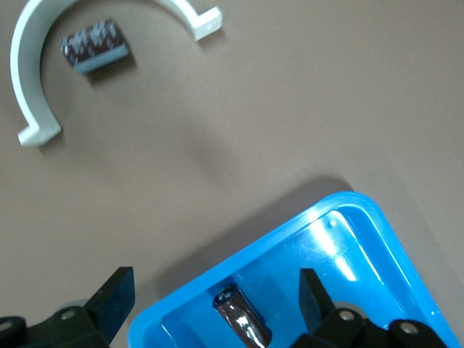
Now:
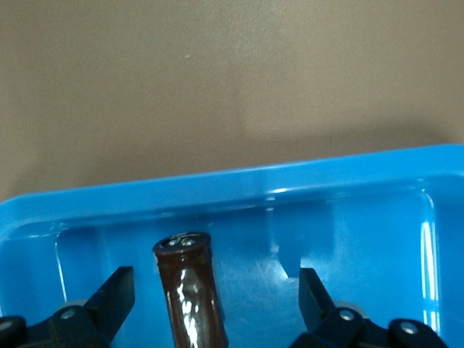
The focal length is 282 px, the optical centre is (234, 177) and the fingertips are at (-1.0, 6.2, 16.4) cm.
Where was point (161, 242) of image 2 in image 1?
[214, 300]
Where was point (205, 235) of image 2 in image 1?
[234, 285]
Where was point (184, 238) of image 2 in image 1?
[225, 293]
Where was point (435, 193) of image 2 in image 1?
[346, 213]
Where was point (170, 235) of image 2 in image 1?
[217, 293]
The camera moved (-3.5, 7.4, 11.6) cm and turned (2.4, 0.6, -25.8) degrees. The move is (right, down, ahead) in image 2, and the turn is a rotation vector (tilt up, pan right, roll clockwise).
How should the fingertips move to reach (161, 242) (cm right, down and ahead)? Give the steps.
In image 1: (214, 300)
Lens distortion: small
Without the rotation = (214, 300) rotated by (-2.4, -0.6, 25.8) degrees = (155, 292)
Parallax in y = 292 − 242 = 50 px
Pixels from centre = 292 − 177 = 115 px
Depth = (focal length × move down − pixels from centre × move ahead) / parallax = (282 × 7.4 − 115 × 11.6) / 50 = (2086.8 − 1334) / 50 = 752.8 / 50 = 15.1 cm
Right of the camera = (x − centre x) × depth / focal length = (161 − 234) × 15.1 / 282 = -3.9 cm
Down from the camera = (y − centre y) × depth / focal length = (242 − 177) × 15.1 / 282 = 3.5 cm
Offset = (right, down, depth) − fingertips = (-3.9, 3.5, 15.1) − (-1.0, 6.2, 16.4) = (-2.9, -2.7, -1.3) cm
Is that point where the fingertips would close? no
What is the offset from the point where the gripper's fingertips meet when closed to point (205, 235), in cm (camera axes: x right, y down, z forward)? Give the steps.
In image 1: (234, 285)
Lens distortion: small
Without the rotation = (234, 285) rotated by (-2.4, -0.6, 25.8) degrees = (181, 287)
Parallax in y = 287 − 235 = 52 px
Pixels from centre = 287 − 177 = 110 px
Depth = (focal length × move down − pixels from centre × move ahead) / parallax = (282 × 7.4 − 110 × 11.6) / 52 = (2086.8 − 1276) / 52 = 810.8 / 52 = 15.6 cm
Right of the camera = (x − centre x) × depth / focal length = (205 − 234) × 15.6 / 282 = -1.6 cm
Down from the camera = (y − centre y) × depth / focal length = (235 − 177) × 15.6 / 282 = 3.2 cm
Offset = (right, down, depth) − fingertips = (-1.6, 3.2, 15.6) − (-1.0, 6.2, 16.4) = (-0.6, -3.0, -0.8) cm
Is that point where the fingertips would close? no
